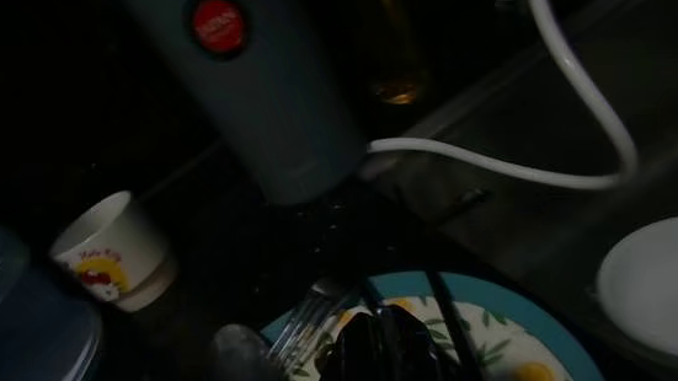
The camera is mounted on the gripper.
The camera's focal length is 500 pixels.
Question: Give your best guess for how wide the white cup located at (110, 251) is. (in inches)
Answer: 2.9

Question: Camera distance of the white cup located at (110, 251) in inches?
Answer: 15.8

